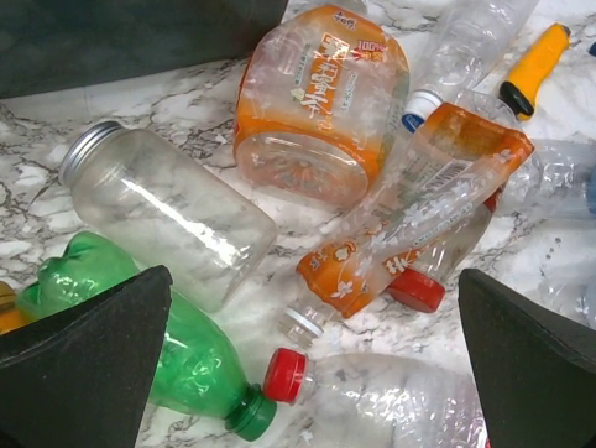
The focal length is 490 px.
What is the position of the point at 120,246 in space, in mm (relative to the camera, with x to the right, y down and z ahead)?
(-106, 14, 299)

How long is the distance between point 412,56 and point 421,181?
0.164 metres

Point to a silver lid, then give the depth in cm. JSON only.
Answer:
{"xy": [87, 147], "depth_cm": 29.2}

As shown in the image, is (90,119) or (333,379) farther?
(90,119)

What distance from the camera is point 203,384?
0.282 m

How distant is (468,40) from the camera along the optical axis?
428 mm

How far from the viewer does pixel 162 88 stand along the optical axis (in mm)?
380

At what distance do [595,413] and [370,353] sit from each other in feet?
0.944

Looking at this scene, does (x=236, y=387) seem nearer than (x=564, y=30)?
Yes

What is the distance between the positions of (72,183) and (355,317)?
207mm

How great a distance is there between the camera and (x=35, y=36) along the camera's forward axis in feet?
0.963

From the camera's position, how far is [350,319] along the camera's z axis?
354 millimetres

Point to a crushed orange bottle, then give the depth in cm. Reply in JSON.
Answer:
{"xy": [418, 207], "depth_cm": 30.3}

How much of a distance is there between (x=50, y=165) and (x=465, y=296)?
311mm

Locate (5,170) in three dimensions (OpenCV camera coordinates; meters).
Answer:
(-0.198, -0.037, 0.342)

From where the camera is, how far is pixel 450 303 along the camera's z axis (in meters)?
0.371

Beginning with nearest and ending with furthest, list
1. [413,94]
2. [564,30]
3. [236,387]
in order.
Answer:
[236,387] → [413,94] → [564,30]

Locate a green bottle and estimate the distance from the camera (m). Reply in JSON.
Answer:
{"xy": [183, 349], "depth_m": 0.282}

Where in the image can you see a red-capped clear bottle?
(406, 411)

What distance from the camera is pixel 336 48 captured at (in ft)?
1.199

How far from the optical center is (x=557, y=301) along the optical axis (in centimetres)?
38.8
